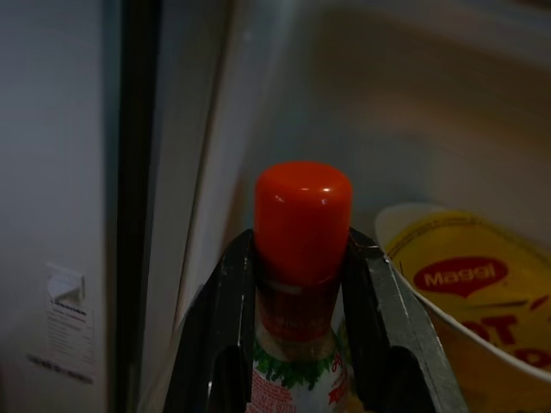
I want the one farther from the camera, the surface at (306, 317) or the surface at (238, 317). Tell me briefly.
Probably the surface at (306, 317).
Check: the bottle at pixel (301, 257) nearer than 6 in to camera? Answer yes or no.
yes
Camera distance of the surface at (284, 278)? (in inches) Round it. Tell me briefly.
About 3 in.
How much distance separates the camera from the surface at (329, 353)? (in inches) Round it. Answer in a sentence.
It's about 4 in away.
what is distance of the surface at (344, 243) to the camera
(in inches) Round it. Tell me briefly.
Looks like 3 in.
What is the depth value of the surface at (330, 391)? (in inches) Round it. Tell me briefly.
Depth: 4 in.
